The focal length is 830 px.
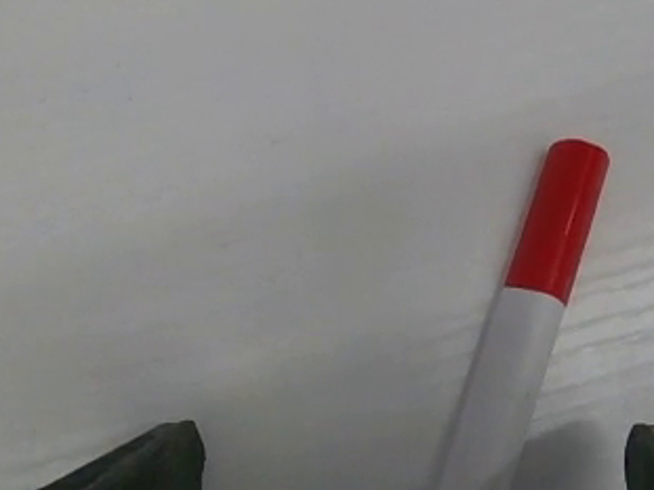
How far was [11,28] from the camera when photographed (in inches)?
6.36

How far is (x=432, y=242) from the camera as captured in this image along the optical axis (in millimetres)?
156

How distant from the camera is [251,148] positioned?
0.158 meters

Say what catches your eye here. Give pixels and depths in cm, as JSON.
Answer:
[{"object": "counter", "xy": [85, 43], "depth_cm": 16.1}, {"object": "white barrel", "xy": [493, 423], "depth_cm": 15.1}]

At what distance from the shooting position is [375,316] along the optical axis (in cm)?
15.4

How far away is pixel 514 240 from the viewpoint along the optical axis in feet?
0.511

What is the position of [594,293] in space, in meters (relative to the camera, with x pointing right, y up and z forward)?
(0.052, -0.009, 0.155)

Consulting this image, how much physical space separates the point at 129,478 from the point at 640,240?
10.3cm

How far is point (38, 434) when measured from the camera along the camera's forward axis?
15.2cm

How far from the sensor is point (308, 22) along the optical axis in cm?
16.2

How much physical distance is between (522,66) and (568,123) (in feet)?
0.046

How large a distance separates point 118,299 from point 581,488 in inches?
3.68

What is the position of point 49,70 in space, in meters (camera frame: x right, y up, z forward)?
(-0.049, 0.031, 0.160)

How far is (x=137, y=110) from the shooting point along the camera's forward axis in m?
0.159

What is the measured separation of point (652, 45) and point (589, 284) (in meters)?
0.050
